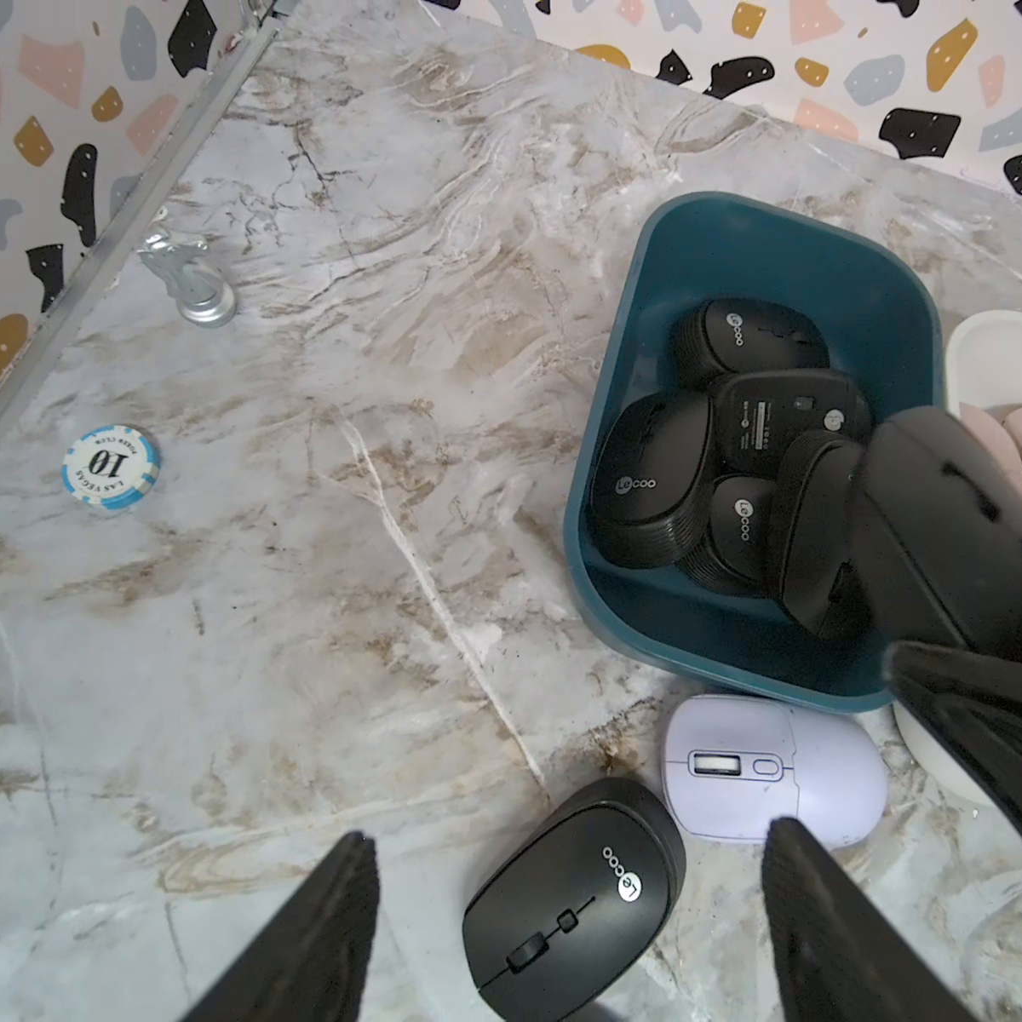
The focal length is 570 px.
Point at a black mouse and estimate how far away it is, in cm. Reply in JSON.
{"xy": [567, 913], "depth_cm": 22.2}
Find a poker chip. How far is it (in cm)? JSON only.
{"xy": [113, 462], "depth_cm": 28.1}
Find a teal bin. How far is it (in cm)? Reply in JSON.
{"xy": [720, 246], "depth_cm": 32.7}
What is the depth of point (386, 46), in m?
0.415
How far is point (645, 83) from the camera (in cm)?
43.9
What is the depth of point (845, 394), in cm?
30.3
